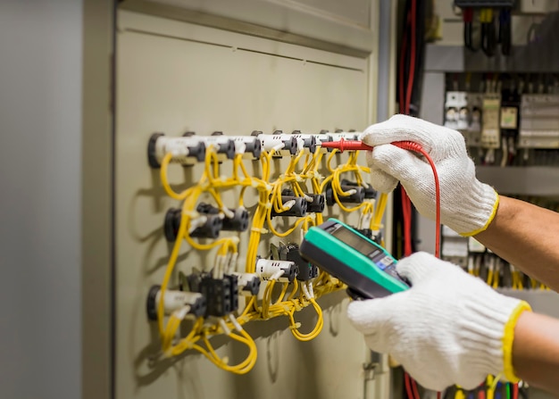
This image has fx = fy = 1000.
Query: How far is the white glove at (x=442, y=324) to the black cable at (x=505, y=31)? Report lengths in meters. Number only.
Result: 0.862
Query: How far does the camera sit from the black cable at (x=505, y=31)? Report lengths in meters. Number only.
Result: 1.741
